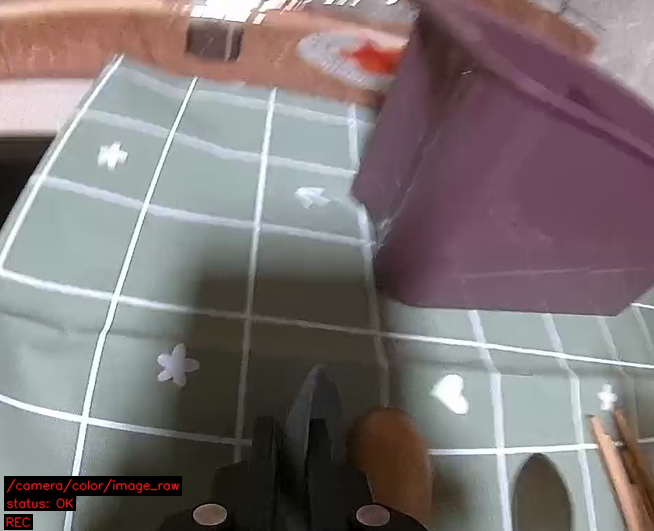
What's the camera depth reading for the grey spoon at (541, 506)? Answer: Approximately 13.5 cm.
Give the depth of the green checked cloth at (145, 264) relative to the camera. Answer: Approximately 15.6 cm.
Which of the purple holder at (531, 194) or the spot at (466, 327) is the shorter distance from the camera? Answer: The purple holder at (531, 194).
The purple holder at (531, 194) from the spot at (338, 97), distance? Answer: Approximately 17.0 cm.
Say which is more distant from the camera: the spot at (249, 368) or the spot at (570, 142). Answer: The spot at (249, 368).
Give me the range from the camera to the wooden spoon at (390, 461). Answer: Approximately 12.7 cm.
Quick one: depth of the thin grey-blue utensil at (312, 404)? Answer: Approximately 11.9 cm.
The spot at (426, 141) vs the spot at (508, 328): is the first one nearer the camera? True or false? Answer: True.
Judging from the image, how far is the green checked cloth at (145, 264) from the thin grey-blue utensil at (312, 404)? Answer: Approximately 8.6 cm.
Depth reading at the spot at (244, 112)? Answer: Approximately 23.7 cm.
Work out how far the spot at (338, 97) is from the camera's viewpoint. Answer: Approximately 26.6 cm.
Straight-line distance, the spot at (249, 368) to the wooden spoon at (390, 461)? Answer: Approximately 5.7 cm.
